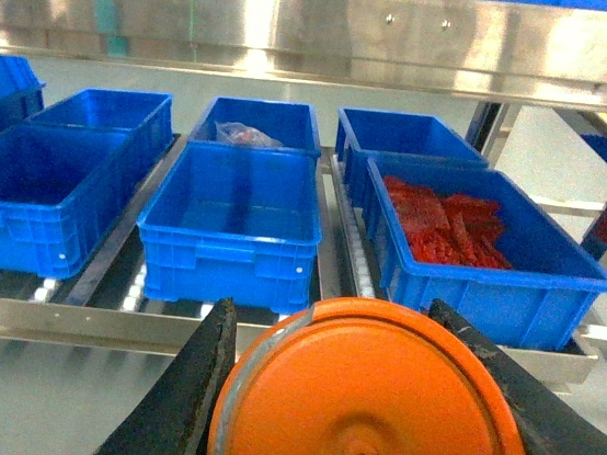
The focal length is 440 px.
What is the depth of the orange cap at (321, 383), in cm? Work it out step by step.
Physical size ≈ 4.2 cm
Opposite edges: (224, 383), (496, 383)
Size in the image = 496 − 224 = 272 px
Distance from the camera = focal length × physical size ÷ size in the image = 440 × 4.2 ÷ 272 = 6.8 cm
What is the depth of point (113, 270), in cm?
90.8
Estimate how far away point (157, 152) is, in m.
1.399
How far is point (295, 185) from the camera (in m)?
1.145
